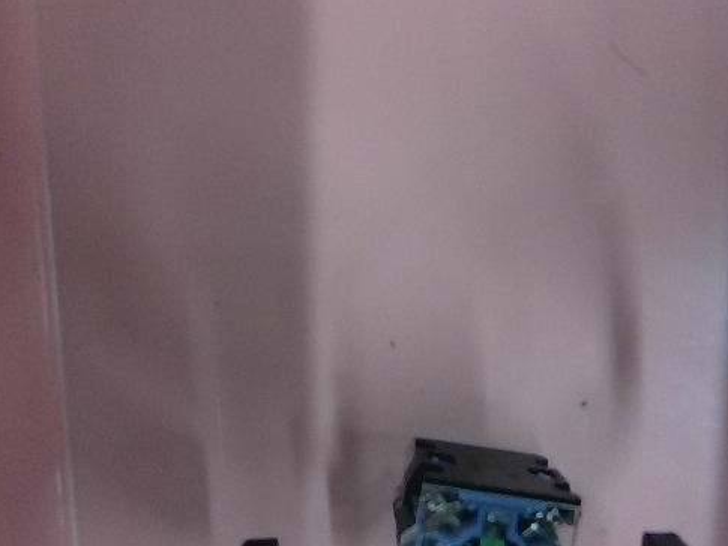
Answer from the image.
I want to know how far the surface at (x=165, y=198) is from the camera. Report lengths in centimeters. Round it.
16 cm or so.

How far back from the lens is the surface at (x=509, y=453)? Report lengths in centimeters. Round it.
It's 16 cm away.

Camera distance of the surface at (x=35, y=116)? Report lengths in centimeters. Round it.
I'd say 15 cm.

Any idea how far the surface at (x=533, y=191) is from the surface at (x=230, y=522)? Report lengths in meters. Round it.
Best guess: 0.10 m.

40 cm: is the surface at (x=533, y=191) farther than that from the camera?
No.

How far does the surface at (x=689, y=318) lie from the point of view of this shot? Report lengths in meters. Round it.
Roughly 0.16 m from the viewpoint.

